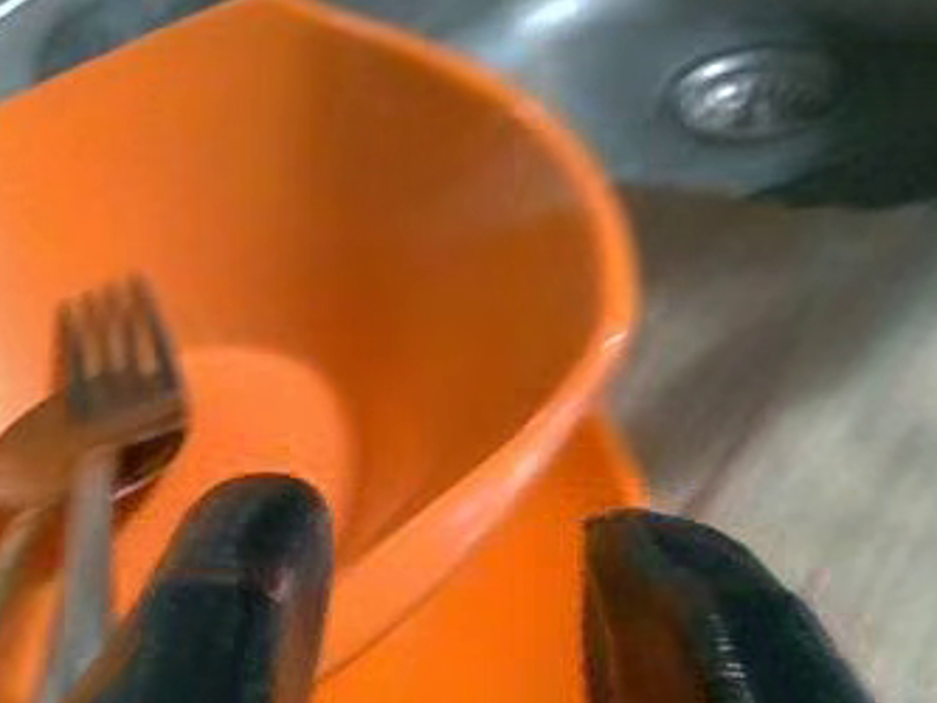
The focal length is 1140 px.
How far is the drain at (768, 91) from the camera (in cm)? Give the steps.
Actual span ~ 8.7 cm
Endpoints: (670, 102), (835, 85)
Apparent span = sqrt((835 - 670)**2 + (102 - 85)**2) = 166 px
Depth = focal length * actual span / apparent span = 1140 * 8.7 / 166 = 59.7 cm
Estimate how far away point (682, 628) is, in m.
0.08
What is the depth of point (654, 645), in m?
0.08
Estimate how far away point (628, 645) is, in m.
0.09
